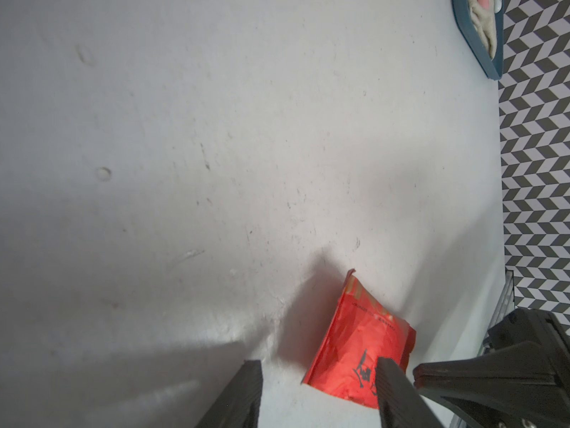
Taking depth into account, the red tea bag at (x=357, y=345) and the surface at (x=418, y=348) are 12.7cm apart.
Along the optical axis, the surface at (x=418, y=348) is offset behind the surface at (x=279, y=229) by 8.5cm.
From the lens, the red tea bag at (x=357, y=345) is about 11.4cm away.
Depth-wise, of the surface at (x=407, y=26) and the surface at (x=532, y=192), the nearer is the surface at (x=407, y=26).
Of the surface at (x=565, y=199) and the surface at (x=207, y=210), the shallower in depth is the surface at (x=207, y=210).
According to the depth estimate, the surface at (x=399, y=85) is 18.9cm from the camera.
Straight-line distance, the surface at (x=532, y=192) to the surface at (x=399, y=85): 52.5cm.
